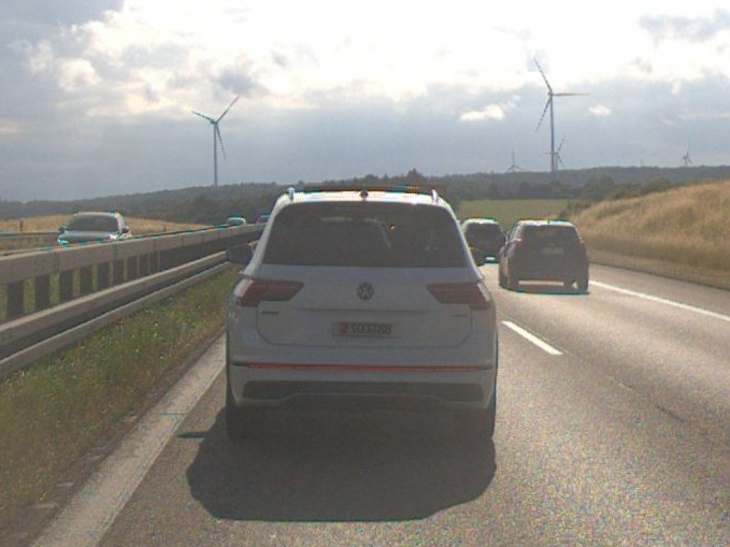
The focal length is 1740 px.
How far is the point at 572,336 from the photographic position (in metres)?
22.0

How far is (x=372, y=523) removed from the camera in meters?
8.77

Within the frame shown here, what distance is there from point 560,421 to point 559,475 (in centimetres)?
265

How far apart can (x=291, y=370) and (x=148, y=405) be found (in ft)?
11.0

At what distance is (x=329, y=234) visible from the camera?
420 inches

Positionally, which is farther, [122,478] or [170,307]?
[170,307]

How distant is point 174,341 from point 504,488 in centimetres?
925

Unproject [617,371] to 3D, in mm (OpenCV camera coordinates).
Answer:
(2519, 929, 17365)

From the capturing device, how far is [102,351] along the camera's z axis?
14395 mm

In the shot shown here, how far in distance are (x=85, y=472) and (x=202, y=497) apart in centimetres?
124

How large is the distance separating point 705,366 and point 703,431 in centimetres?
563

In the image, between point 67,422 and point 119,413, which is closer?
point 67,422

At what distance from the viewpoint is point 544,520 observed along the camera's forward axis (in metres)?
8.86

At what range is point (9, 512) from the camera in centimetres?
878

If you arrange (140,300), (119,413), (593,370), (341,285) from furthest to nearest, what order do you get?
(140,300) → (593,370) → (119,413) → (341,285)

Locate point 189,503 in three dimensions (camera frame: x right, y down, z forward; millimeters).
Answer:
(-917, 1151, 9172)

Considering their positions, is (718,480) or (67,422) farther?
(67,422)

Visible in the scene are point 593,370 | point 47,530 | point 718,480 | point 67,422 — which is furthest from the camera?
point 593,370

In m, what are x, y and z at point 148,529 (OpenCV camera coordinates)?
(-1.05, 1.18, 8.48)

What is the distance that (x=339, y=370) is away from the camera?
10779 mm

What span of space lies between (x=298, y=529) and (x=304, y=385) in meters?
2.30

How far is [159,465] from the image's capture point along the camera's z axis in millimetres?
10626

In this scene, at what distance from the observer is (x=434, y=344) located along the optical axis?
10.8 metres
